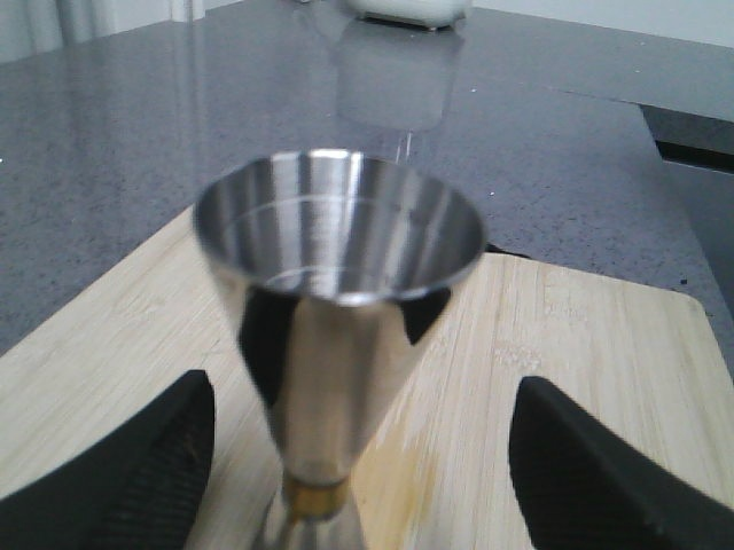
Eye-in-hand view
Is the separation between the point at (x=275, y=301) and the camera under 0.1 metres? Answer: yes
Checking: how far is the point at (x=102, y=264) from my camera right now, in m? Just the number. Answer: 0.296
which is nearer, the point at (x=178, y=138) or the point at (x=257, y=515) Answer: point at (x=257, y=515)
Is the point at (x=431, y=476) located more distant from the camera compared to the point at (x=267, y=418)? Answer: yes
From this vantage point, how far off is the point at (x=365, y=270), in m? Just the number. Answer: 0.116
